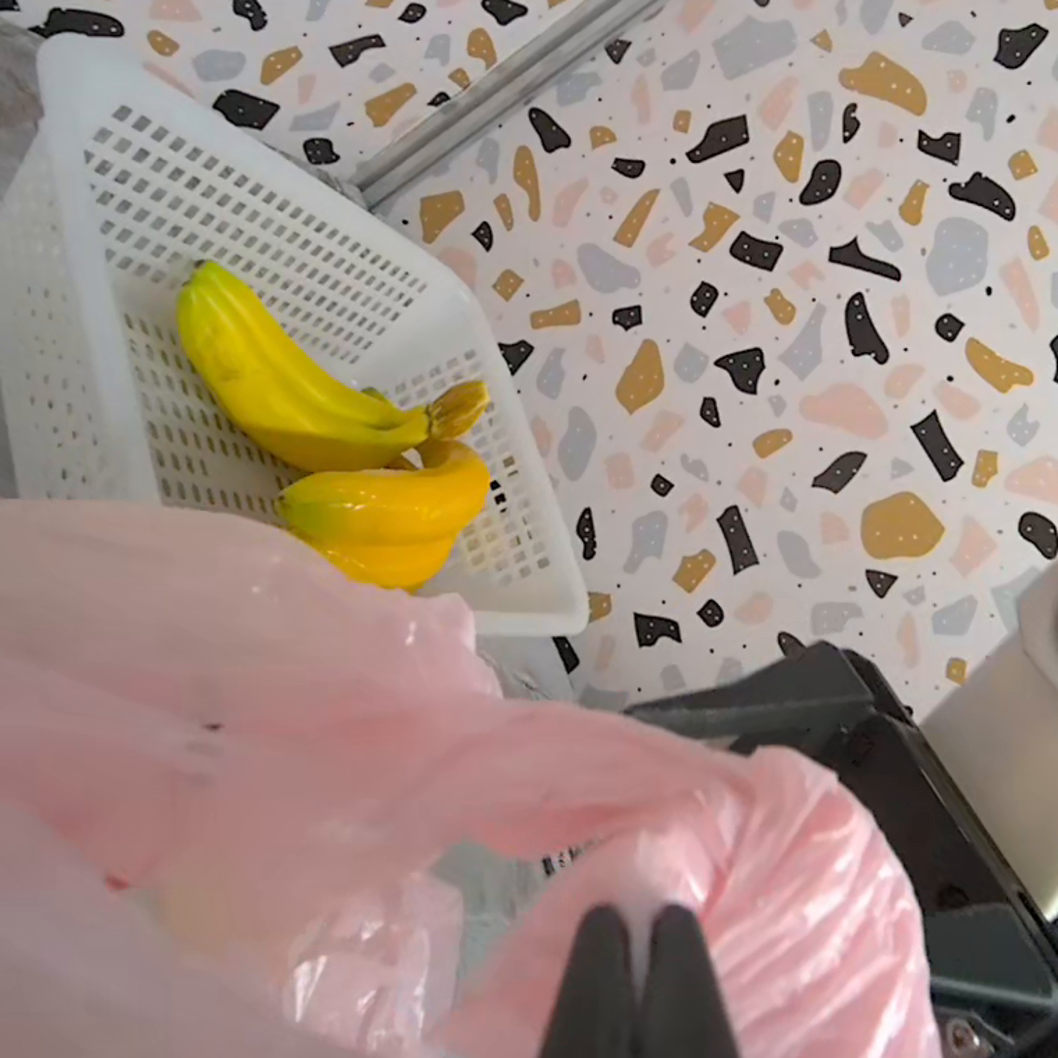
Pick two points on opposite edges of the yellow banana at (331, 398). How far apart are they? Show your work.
Actual span ≈ 14.9 cm
Edges: (178, 331), (425, 440)
Span in the image = √((425 - 178)² + (440 - 331)²) = 270 px
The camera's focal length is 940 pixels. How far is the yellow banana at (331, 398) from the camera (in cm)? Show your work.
Depth = focal length × actual span / span in the image = 940 × 14.9 / 270 = 51.9 cm
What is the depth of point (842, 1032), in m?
0.109
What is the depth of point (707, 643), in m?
0.824
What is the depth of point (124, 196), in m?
0.466
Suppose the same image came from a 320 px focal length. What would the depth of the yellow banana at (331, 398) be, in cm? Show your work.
Depth = focal length × actual span / span in the image = 320 × 14.9 / 270 = 17.7 cm
